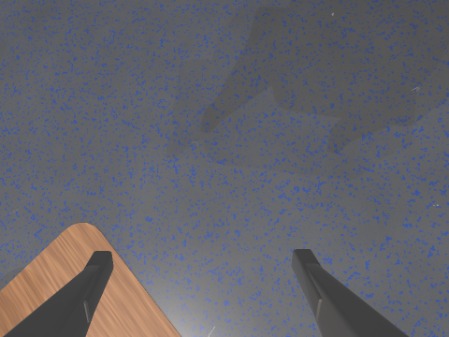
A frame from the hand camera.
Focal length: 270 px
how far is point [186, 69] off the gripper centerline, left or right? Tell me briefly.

Estimate: 0.4 in left.

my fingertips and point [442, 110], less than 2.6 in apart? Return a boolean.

false

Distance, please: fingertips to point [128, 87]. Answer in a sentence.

I'd put it at 5.2 in.

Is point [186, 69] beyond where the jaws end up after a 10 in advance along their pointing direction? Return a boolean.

false

